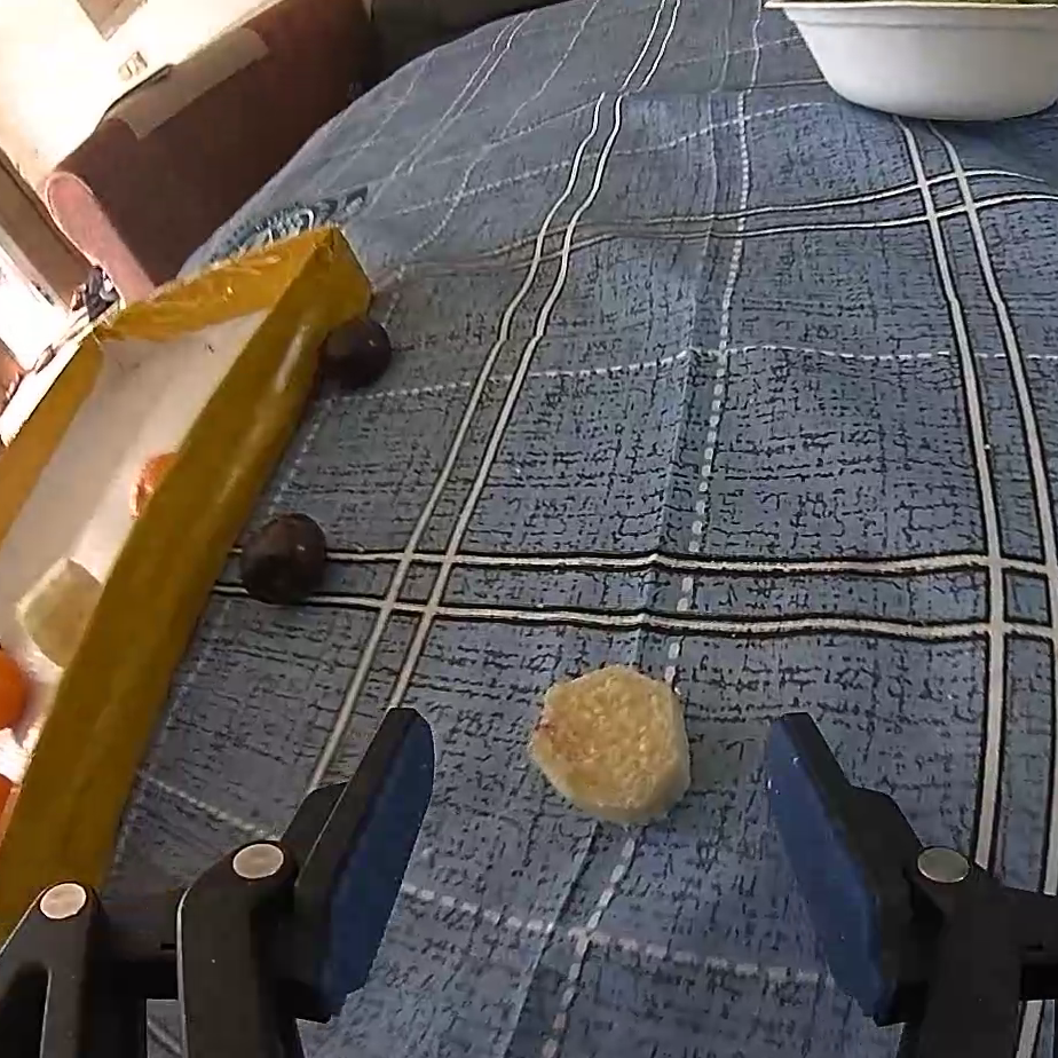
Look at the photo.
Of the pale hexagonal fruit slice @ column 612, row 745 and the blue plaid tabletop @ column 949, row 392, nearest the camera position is the pale hexagonal fruit slice.
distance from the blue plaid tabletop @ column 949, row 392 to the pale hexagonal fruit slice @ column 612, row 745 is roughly 5.0 in
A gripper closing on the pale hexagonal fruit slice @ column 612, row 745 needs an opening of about 1.2 in.
